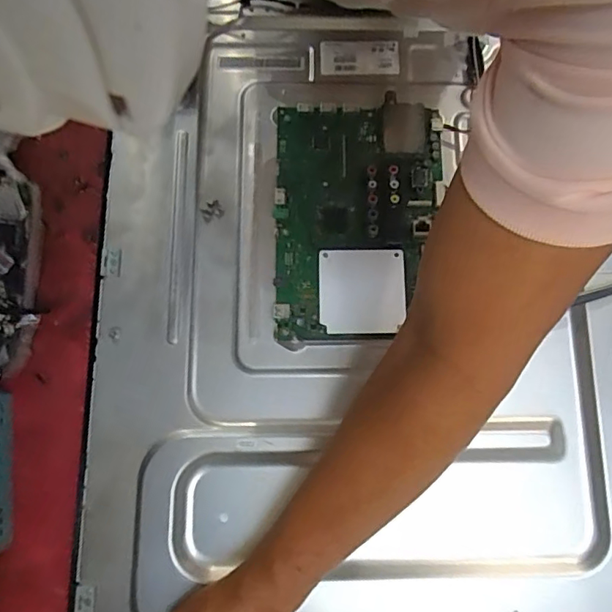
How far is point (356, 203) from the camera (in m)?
0.464
